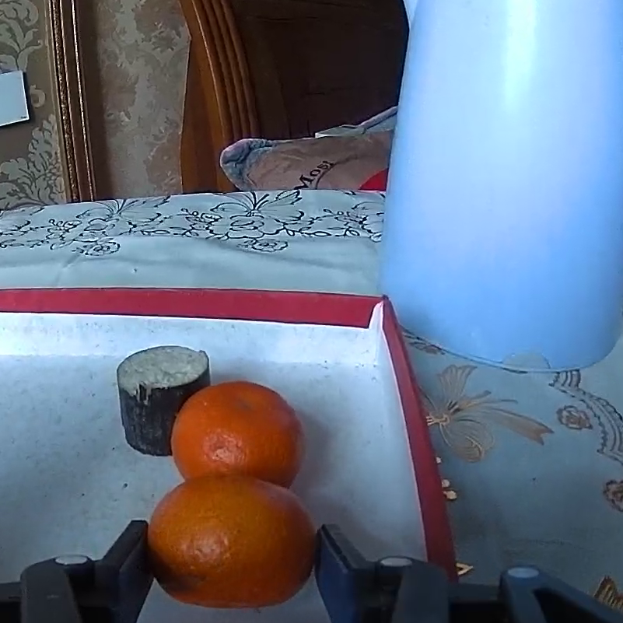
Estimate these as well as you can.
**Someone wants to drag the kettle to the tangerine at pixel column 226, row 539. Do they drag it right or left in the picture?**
left

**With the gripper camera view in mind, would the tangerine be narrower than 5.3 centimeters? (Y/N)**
Y

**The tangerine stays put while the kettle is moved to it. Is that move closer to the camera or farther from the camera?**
closer

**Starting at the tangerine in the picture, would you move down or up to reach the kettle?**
up

